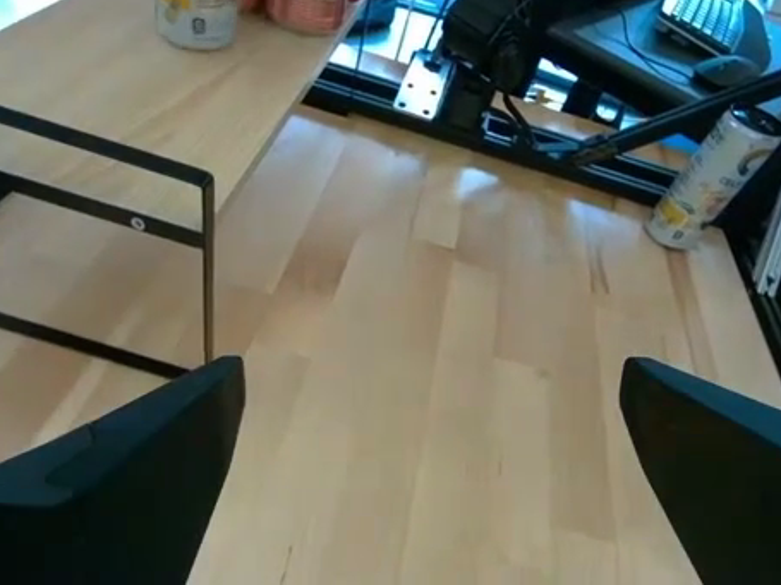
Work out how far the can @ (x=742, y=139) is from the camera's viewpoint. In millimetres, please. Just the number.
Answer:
524
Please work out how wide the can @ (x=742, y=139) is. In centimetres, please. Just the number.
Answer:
5.6
